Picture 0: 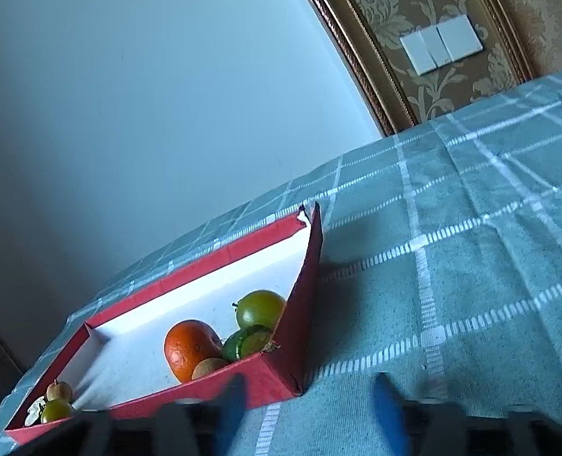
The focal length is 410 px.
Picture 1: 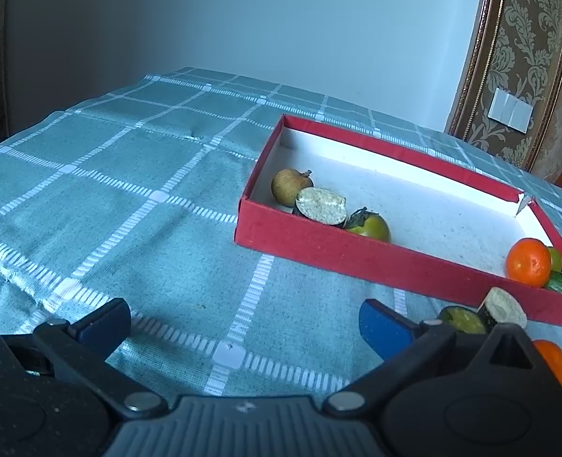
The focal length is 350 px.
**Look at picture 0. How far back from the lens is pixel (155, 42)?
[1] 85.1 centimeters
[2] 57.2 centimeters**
[1]

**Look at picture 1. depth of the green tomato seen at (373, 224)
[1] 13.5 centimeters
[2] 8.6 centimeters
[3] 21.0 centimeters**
[3]

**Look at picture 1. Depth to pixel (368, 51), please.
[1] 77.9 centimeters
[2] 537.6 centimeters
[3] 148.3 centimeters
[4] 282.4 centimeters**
[1]

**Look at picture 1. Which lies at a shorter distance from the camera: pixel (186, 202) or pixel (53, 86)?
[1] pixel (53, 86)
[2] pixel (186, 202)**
[2]

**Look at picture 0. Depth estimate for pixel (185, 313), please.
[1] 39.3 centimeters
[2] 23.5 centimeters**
[1]

